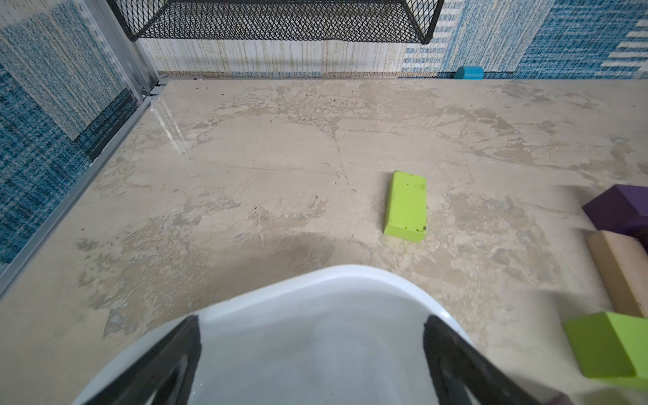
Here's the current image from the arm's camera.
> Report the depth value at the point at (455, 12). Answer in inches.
13.2 in
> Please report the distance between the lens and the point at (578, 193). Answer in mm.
210 mm
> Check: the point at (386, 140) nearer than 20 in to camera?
yes
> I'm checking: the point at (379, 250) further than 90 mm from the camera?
yes
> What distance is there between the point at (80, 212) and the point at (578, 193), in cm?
45.4 cm
